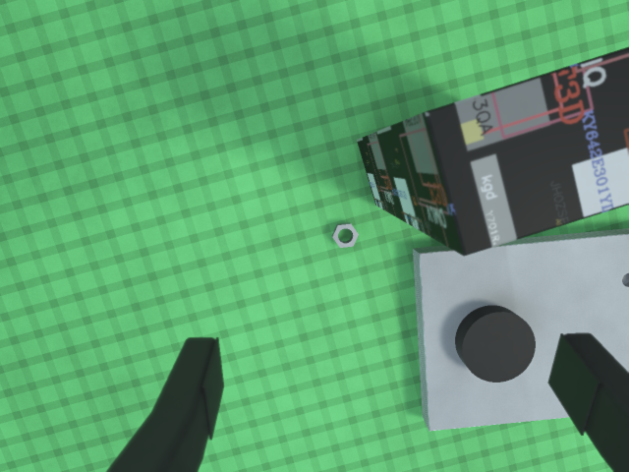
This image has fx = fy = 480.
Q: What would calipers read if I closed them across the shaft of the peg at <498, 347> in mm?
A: About 50 millimetres
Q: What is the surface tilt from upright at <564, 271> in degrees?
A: About 90 deg
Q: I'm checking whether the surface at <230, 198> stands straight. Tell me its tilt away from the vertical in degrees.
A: About 90 deg
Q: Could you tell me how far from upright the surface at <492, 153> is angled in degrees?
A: About 90 deg
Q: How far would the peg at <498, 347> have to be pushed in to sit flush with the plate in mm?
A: About 15 millimetres
